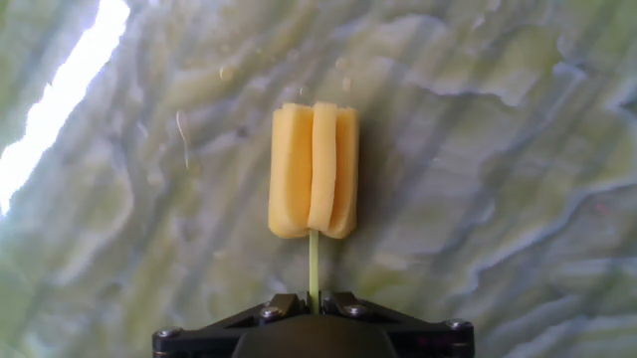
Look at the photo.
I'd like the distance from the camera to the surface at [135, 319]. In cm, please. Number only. 22.8
